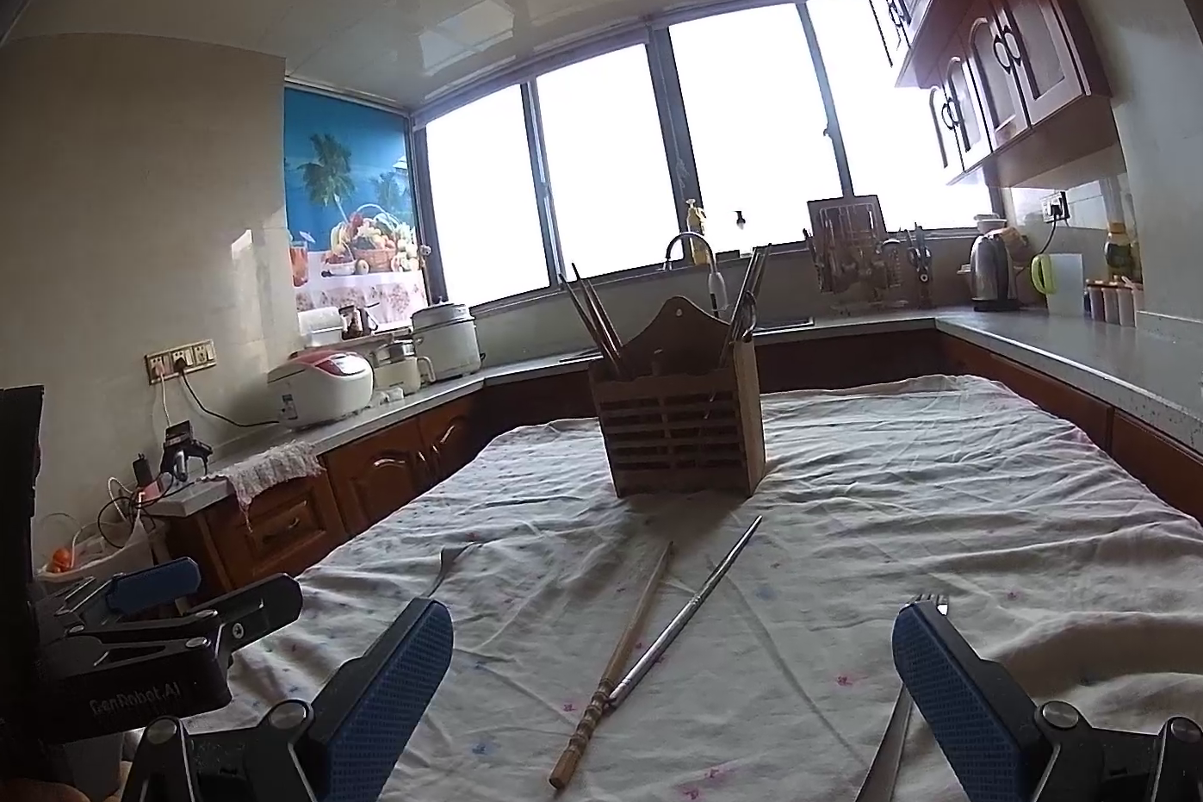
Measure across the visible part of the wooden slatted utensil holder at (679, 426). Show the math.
Physical size ~ 19.2 cm
Edges: (668, 301), (683, 490)
Apparent size = sqrt((683 - 668)**2 + (490 - 301)**2) = 190 px
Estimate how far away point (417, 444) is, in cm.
138.7
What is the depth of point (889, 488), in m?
0.42
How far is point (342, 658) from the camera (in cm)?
29.2
